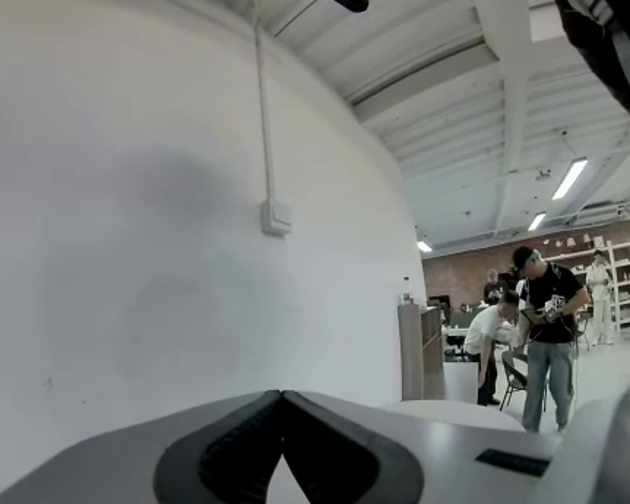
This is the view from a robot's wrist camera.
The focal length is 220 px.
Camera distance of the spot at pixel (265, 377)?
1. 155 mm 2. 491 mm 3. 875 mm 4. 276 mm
2. 491 mm
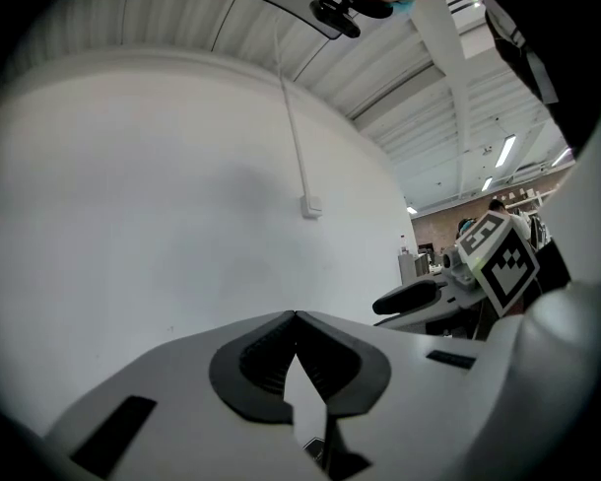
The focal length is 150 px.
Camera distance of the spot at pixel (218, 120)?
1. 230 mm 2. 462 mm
2. 462 mm
